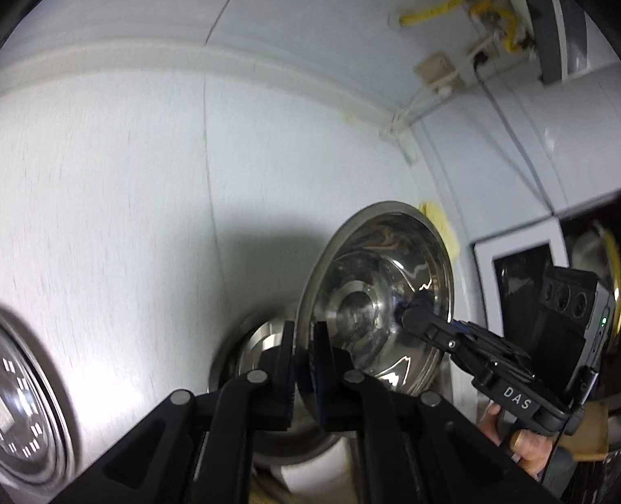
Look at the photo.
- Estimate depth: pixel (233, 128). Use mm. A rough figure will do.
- 305 mm
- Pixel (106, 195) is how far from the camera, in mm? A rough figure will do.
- 189 mm
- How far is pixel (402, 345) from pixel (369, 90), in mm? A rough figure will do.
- 520 mm
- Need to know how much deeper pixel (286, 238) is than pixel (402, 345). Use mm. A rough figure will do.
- 138 mm
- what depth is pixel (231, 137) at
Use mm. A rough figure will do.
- 300 mm
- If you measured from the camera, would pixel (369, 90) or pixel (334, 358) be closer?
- pixel (334, 358)
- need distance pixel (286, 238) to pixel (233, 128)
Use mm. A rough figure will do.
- 173 mm
